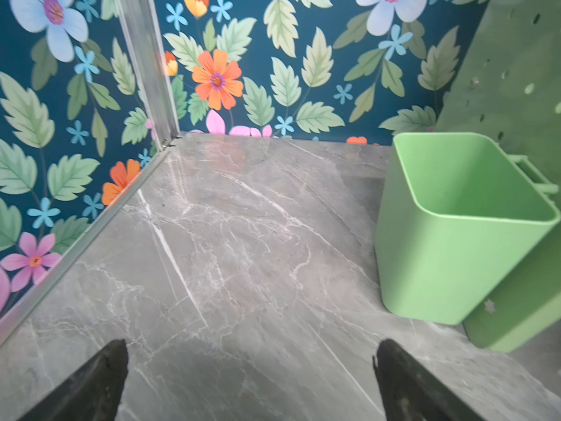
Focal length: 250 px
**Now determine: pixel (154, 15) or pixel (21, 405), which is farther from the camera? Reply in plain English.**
I think pixel (154, 15).

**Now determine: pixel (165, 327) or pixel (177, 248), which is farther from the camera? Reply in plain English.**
I think pixel (177, 248).

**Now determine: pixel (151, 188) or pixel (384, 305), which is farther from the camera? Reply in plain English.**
I think pixel (151, 188).

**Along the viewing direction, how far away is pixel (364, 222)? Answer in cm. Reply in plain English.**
I'd estimate 28.6 centimeters.

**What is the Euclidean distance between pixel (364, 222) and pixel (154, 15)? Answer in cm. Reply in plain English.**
Roughly 41.4 centimeters.

